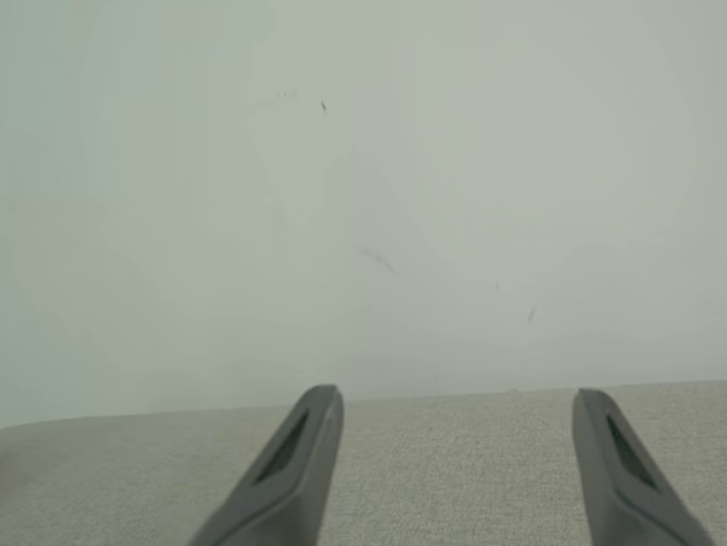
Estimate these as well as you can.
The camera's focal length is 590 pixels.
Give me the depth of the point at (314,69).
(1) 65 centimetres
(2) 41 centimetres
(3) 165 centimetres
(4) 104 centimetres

1

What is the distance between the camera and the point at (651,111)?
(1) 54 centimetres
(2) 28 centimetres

1

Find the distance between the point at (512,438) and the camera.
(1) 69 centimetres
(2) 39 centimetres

2

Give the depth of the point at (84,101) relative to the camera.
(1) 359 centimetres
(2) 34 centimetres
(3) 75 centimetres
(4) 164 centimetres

3

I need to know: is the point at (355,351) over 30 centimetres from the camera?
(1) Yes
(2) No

1

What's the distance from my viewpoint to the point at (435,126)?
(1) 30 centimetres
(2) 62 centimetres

2

